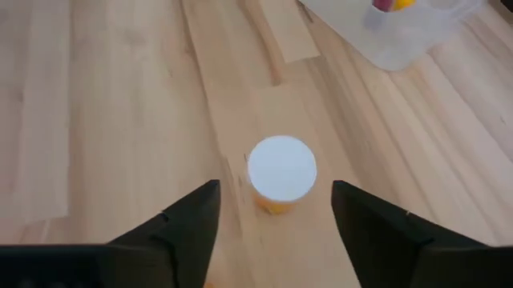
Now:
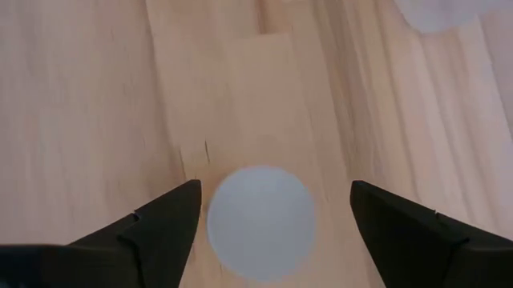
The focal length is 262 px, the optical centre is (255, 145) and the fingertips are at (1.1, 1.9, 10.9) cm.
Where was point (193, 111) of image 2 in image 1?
[234, 134]
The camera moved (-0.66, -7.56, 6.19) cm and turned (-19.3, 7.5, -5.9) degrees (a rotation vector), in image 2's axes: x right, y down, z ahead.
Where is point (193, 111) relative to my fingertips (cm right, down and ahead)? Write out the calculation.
In image 1: (234, 134)
Lens distortion: small
With the camera's turn undone = (234, 134) rotated by (19.3, -7.5, 5.9) degrees = (202, 35)
Parallax in y = 35 - 111 = -76 px
Pixels from centre = 35 - 145 = -110 px
Depth = (focal length * move down - pixels from centre * move ahead) / parallax = (262 * (-7.56) - (-110) * 6.19) / (-76) = (-1980.72 - (-680.9)) / (-76) = -1299.82 / (-76) = 17.1 cm
Right of the camera = (x - centre x) * depth / focal length = (193 - 255) * 17.1 / 262 = -4.0 cm
Down from the camera = (y - centre y) * depth / focal length = (111 - 145) * 17.1 / 262 = -2.2 cm
Offset = (right, down, depth) - fingertips = (-4.0, -2.2, 17.1) - (1.1, 1.9, 10.9) = (-5.1, -4.1, 6.2) cm
Is that point where the fingertips would close? no
